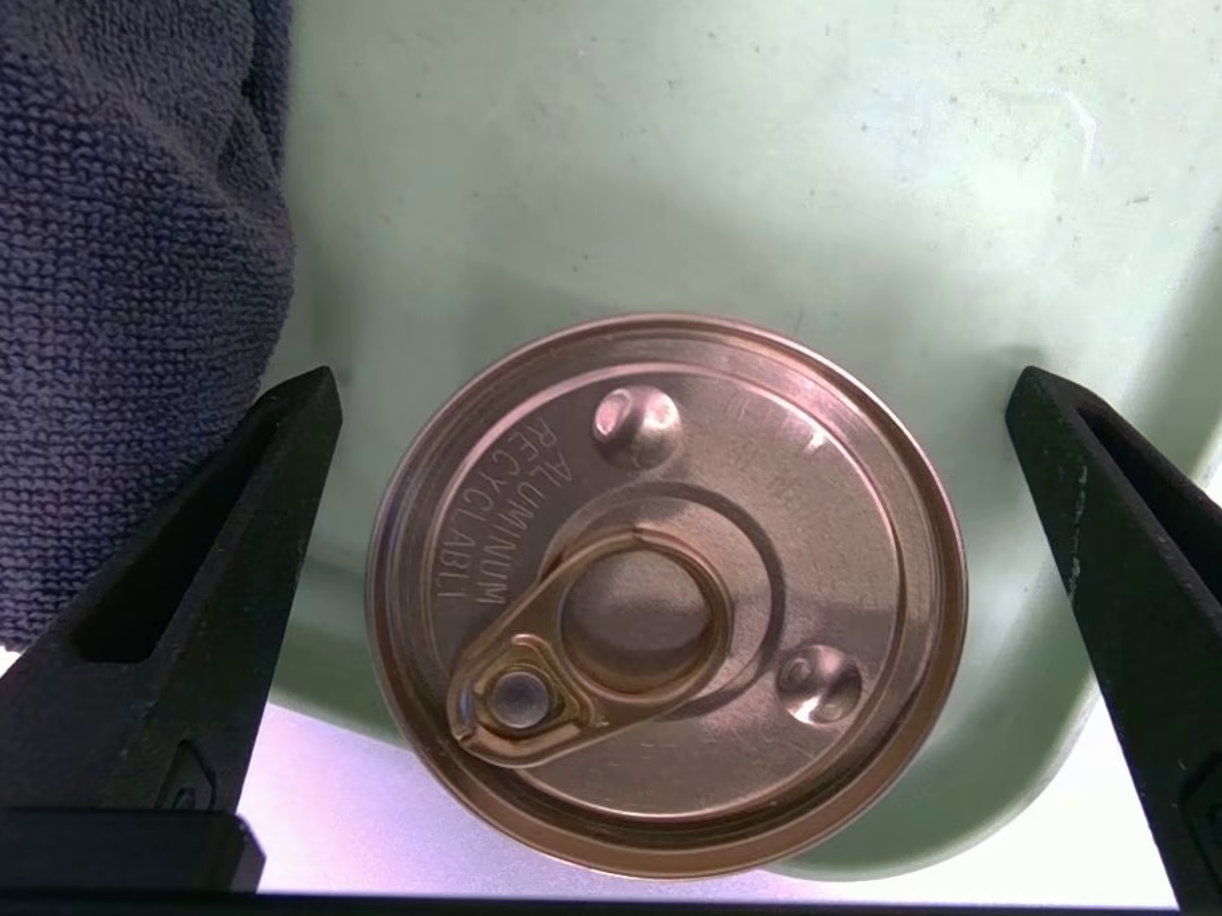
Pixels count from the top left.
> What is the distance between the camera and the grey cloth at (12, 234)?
approximately 7.9 cm
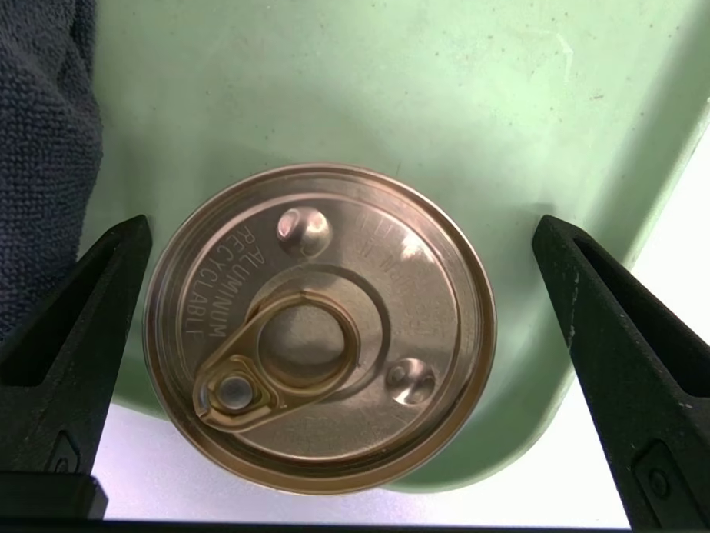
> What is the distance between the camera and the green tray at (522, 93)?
approximately 12.3 cm
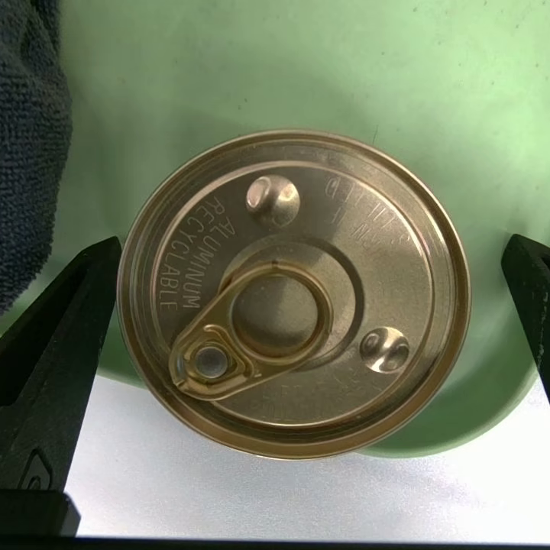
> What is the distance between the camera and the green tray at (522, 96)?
approximately 11.8 cm
